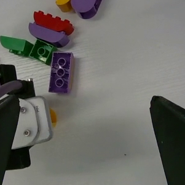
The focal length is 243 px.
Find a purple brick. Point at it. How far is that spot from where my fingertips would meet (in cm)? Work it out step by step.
Where the fingertips would meet: pixel (83, 101), depth ≈ 14.9 cm
Purple brick: pixel (61, 72), depth ≈ 38.2 cm
Forward = object depth - fingertip depth = 38.2 - 14.9 = 23.3 cm
Right of the fingertips ≈ -3.5 cm
Down from the fingertips ≈ -1.2 cm
Straight-line distance = √(forward² + right² + down²) = √(23.3² + (-3.5)² + (-1.2)²) = 23.6 cm
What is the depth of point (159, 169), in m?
0.340
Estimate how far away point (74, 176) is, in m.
0.363
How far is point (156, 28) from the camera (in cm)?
37.2
